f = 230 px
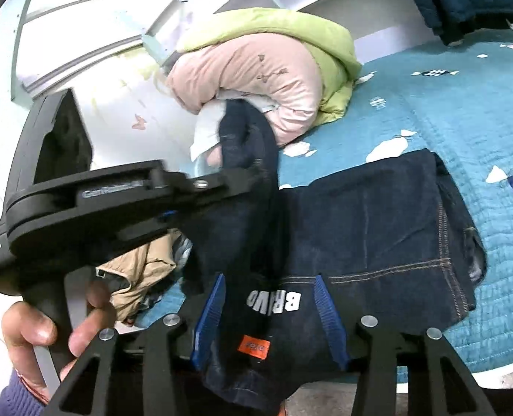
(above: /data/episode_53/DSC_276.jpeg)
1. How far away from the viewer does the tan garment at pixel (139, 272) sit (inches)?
Approximately 16.8 inches.
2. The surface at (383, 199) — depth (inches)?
Approximately 9.6 inches.
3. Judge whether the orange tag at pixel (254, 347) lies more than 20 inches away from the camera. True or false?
False.
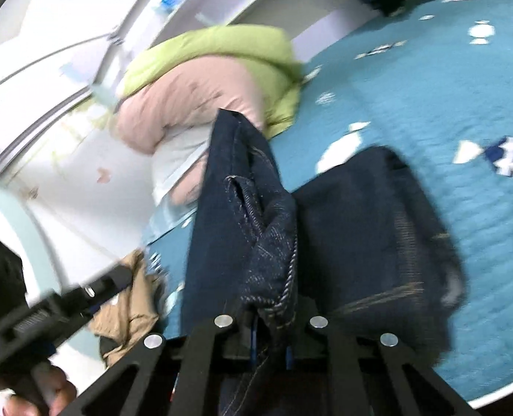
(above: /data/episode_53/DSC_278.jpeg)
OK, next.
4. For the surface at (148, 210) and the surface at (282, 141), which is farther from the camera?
The surface at (148, 210).
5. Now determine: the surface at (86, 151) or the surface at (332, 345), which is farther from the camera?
The surface at (86, 151).
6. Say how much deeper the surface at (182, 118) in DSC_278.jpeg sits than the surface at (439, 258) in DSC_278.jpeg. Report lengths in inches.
Approximately 18.1 inches.
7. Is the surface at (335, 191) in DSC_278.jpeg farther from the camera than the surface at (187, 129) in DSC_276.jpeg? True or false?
False.
